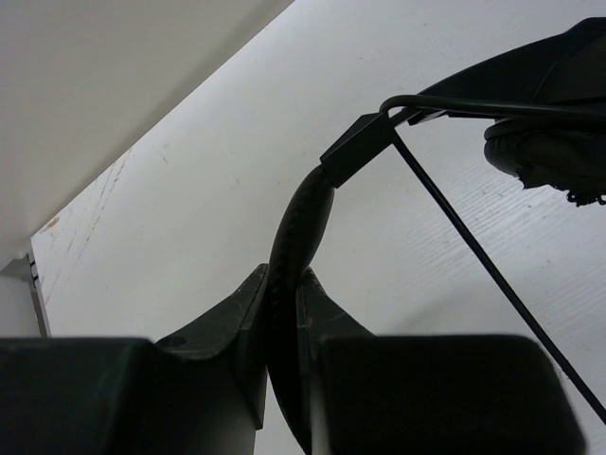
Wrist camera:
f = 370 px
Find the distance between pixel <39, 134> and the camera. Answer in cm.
48.0 centimeters
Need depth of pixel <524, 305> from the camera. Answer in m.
0.311 meters
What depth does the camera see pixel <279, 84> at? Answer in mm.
466 millimeters
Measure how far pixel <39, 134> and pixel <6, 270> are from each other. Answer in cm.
31.4 centimeters
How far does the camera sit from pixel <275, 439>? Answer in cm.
37.6 centimeters
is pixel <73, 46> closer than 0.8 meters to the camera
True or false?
true
